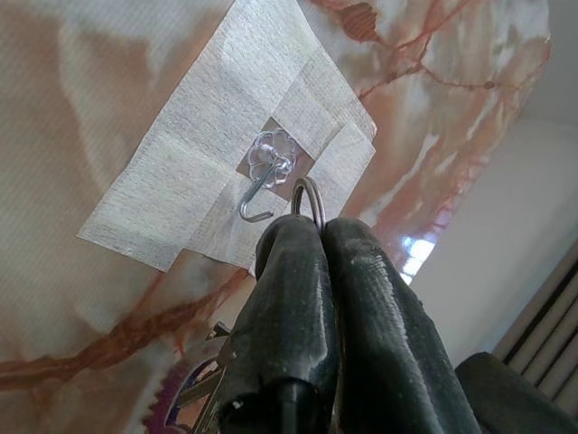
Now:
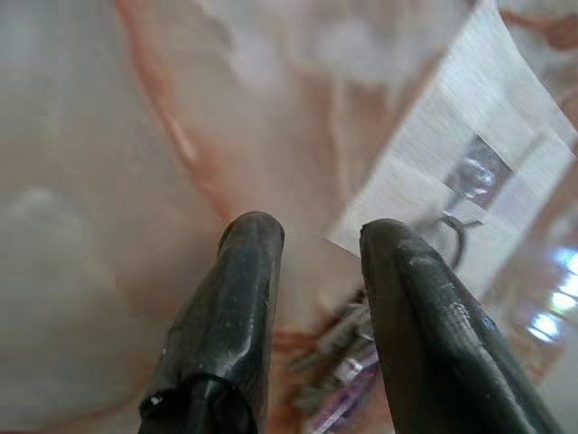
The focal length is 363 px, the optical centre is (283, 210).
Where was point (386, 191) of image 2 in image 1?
[157, 175]
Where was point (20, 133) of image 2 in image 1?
out of view
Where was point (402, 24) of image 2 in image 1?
out of view
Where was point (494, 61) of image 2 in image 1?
[285, 35]
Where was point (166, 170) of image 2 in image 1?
out of view
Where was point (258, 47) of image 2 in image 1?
out of view
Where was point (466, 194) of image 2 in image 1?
[263, 183]
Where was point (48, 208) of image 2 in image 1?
out of view
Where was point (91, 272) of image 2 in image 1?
out of view
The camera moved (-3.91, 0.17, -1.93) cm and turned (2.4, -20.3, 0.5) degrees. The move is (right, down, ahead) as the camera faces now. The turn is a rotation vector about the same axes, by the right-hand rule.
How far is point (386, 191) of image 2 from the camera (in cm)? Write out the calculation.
Same point in image 1: (157, 175)
Lens distortion: small
Corrected for the turn = (157, 175) rotated by (-2.4, 20.3, -0.5) degrees = (290, 192)
Shift in x = 290 - 386 = -96 px
Pixels from centre = 290 - 283 = 7 px
Depth = (focal length · move right - pixels from centre · move ahead) / shift = (363 · (-3.91) - 7 · (-1.93)) / (-96) = (-1419.33 - (-13.51)) / (-96) = -1405.82 / (-96) = 14.6 cm
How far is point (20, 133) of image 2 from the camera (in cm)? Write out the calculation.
Same point in image 1: out of view, so can't triangulate
Depth by eye ≈ 9.6 cm
